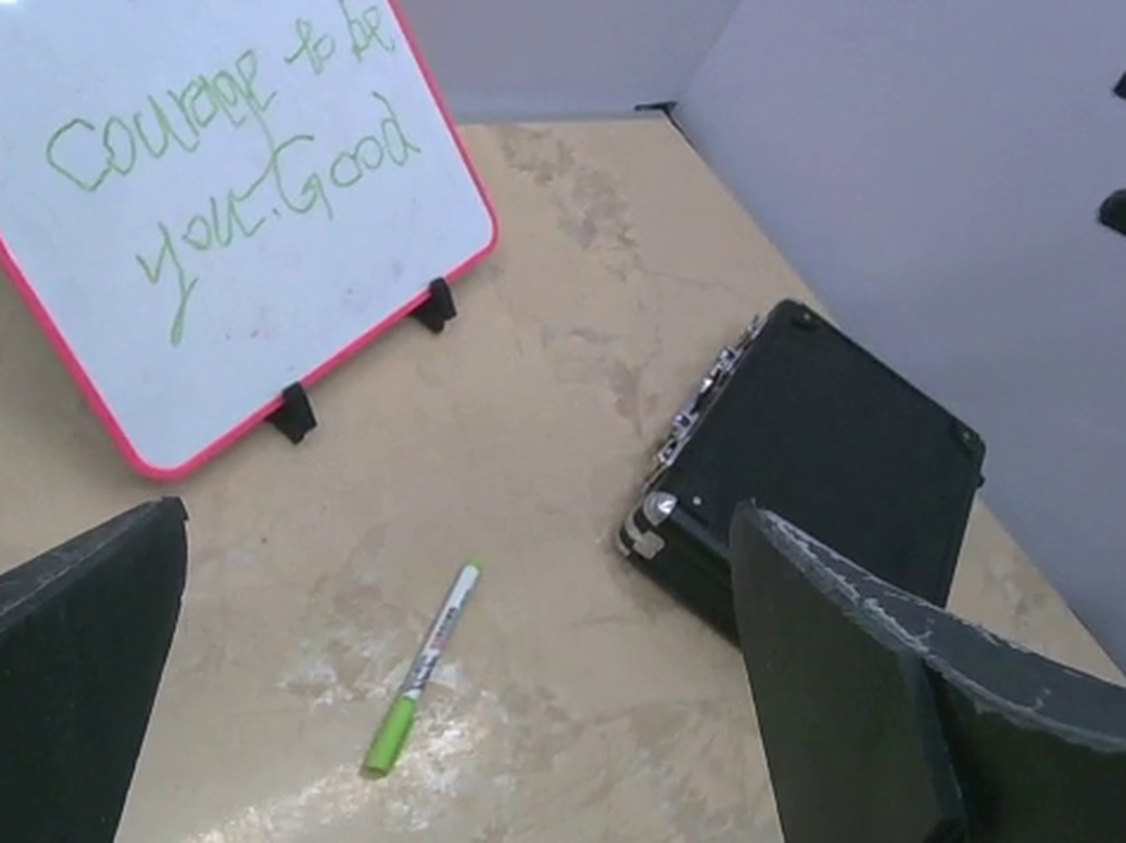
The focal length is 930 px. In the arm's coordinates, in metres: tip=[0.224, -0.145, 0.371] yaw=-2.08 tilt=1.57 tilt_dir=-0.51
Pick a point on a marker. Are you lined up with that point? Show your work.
Marker: at (388, 744)
Where the gripper would land if it went straight down: below the picture
Gap right in the picture: about 0.073 m
Gap up in the picture: about 0.092 m
Picture right, in the arm's axes = (cos(yaw), sin(yaw)) = (cos(-2.08), sin(-2.08)) = (-0.487, -0.873)
Picture up, in the arm's axes = (-sin(yaw), cos(yaw)) = (0.873, -0.487)
Move = gap right * picture right + gap up * picture up = 0.073 * (-0.487, -0.873) + 0.092 * (0.873, -0.487) = (0.045, -0.109) m
Goal = tip + move = (0.224, -0.145) + (0.045, -0.109) = (0.269, -0.254) m
Distance to move = sqrt(0.045^2 + (-0.109)^2) = 0.118 m
Lined up (within 0.02 m)? 0.118 >= 0.02, so no
